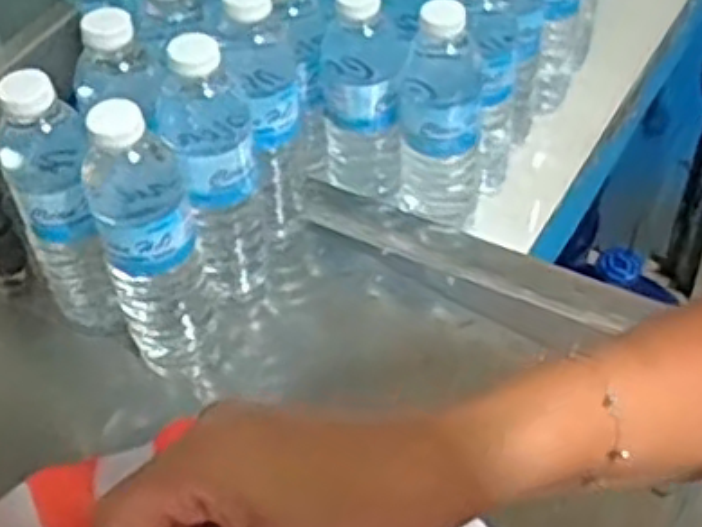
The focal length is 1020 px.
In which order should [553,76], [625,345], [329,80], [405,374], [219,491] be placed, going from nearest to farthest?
[219,491] → [625,345] → [405,374] → [329,80] → [553,76]

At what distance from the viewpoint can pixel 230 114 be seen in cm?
67.7

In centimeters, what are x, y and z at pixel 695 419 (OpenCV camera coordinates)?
(12.2, 5.5, 36.0)

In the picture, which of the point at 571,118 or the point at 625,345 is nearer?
the point at 625,345

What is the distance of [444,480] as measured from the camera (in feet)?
1.046

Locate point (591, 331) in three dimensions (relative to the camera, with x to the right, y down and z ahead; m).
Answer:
(0.172, 0.048, 0.726)

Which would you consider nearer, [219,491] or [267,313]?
[219,491]

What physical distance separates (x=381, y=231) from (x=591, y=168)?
0.244 metres

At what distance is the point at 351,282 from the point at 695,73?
1.001m

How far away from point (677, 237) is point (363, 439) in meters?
1.632

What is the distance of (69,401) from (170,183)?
29.6 cm

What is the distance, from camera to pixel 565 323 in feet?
2.379

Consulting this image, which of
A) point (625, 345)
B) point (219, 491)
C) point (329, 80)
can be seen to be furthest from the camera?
point (329, 80)

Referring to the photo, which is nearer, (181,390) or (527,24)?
(181,390)

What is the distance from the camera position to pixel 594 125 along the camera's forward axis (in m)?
0.963

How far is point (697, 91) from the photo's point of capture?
1.576 m

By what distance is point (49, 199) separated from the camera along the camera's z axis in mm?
628

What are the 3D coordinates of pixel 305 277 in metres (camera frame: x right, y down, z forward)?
(-0.034, 0.010, 0.766)

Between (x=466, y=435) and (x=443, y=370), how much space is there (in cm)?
38.7

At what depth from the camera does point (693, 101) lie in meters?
1.590

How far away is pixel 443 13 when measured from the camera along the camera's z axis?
27.76 inches

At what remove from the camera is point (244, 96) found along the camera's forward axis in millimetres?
684

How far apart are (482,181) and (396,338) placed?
194mm
